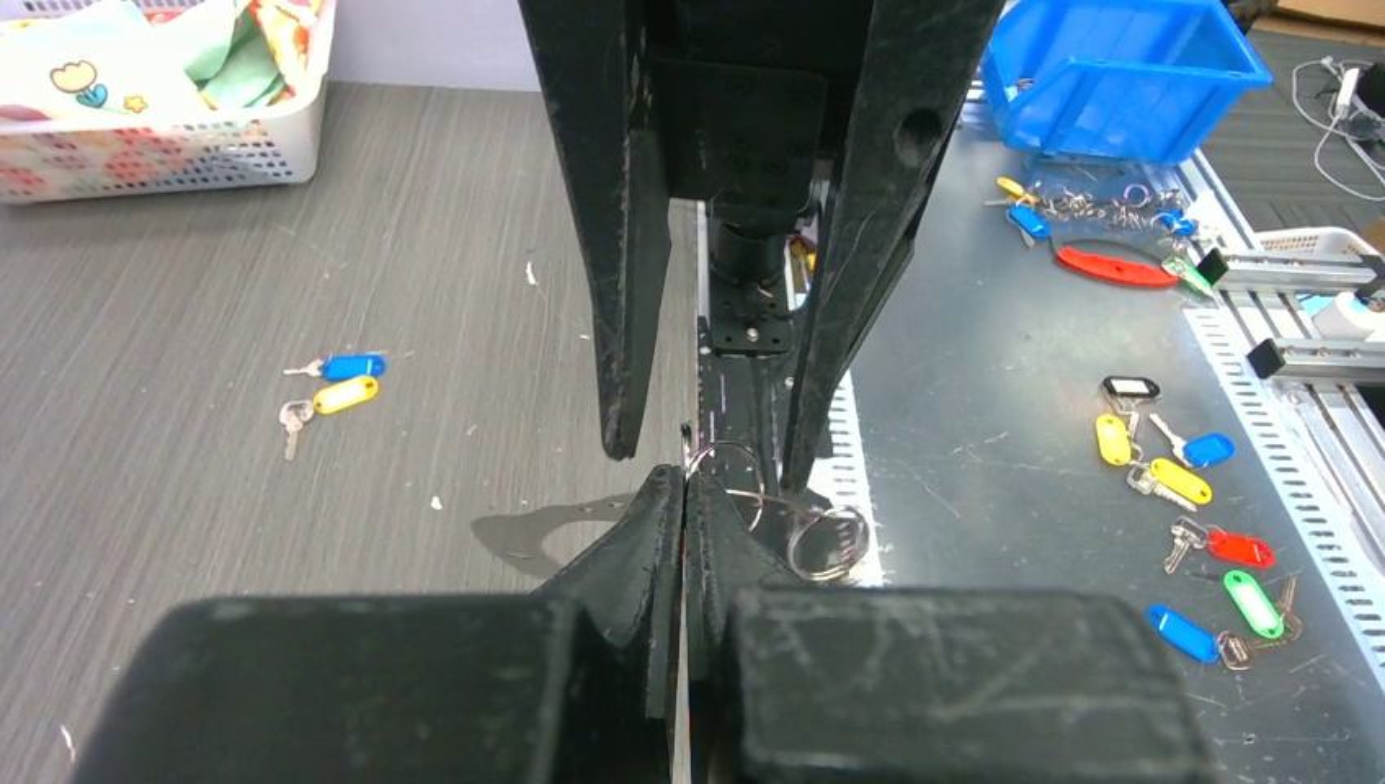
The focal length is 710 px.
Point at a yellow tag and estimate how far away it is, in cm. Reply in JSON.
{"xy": [348, 392], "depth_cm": 55.5}
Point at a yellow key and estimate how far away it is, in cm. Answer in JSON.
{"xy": [1175, 477], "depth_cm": 55.7}
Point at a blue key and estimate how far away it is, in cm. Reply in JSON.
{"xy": [1209, 654], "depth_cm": 47.8}
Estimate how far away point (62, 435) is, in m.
0.521
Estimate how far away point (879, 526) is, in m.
0.521
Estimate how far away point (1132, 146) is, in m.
0.777
